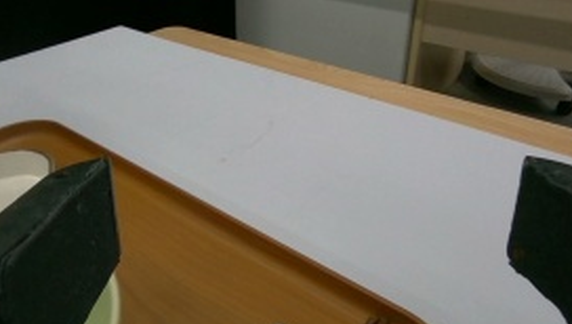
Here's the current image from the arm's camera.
Range to the spot at 26,68?
A. 52 centimeters
B. 29 centimeters
Answer: A
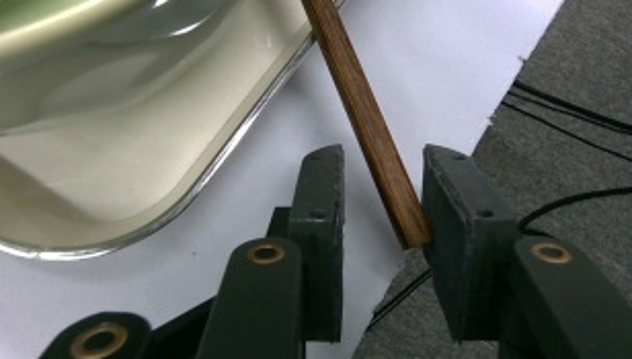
Range to the spot at 1,48?
A. 22 centimeters
B. 5 centimeters
C. 10 centimeters
Answer: B
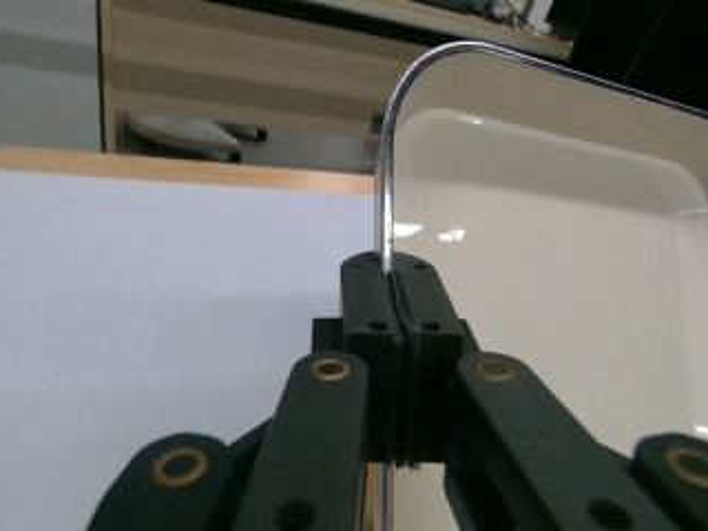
Range to the spot at 335,89?
A. 249 centimeters
B. 82 centimeters
C. 143 centimeters
Answer: C
